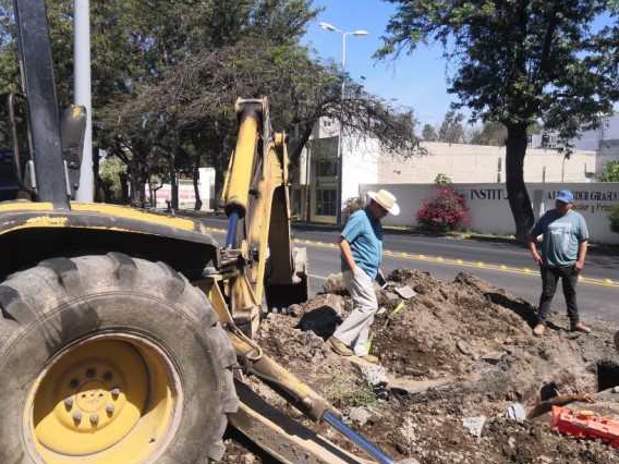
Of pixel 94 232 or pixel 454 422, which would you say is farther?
pixel 454 422

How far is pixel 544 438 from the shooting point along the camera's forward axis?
4.18 m

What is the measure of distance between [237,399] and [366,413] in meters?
1.67

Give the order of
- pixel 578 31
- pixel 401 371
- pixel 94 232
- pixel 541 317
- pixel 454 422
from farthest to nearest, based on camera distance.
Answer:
pixel 578 31, pixel 541 317, pixel 401 371, pixel 454 422, pixel 94 232

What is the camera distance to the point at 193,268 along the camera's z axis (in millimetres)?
3818

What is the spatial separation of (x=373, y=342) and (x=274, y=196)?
190cm

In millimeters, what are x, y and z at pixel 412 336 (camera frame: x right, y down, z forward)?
(1016, 1026, 6595)

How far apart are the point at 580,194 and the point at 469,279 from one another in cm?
1894

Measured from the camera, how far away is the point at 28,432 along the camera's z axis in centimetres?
277

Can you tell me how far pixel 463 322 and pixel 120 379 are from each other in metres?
4.94

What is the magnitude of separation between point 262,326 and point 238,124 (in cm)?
202

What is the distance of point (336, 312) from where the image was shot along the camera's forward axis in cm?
717

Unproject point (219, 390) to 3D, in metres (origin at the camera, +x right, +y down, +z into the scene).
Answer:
(-0.41, 0.73, 3.09)

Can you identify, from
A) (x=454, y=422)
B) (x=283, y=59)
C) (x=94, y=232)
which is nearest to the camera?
(x=94, y=232)

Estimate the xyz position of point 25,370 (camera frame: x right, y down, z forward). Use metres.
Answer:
(-1.13, 0.55, 2.68)

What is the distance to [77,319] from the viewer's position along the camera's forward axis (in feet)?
9.12

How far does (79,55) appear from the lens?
7072 mm

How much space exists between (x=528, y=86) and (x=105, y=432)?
21175 millimetres

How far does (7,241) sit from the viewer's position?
10.2 ft

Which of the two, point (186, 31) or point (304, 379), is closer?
point (304, 379)

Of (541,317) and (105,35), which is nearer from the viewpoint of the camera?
(541,317)

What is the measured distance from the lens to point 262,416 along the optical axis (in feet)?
11.7

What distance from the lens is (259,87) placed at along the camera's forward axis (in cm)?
2543
